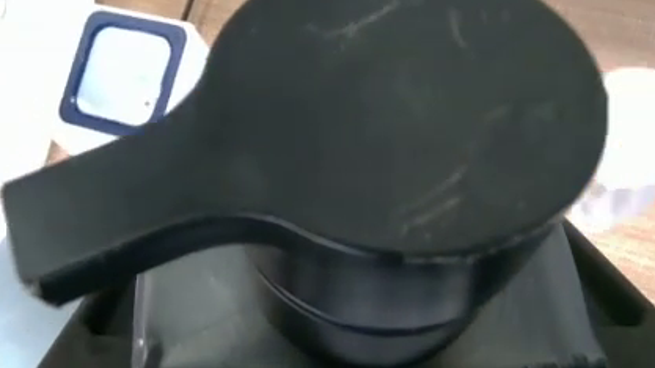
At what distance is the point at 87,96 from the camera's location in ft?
1.14

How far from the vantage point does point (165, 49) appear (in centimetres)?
34.3

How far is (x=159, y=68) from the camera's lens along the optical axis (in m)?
0.34

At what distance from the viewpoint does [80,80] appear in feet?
1.14

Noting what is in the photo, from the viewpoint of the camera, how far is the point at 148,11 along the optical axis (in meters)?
0.45

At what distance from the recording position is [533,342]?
0.08 m
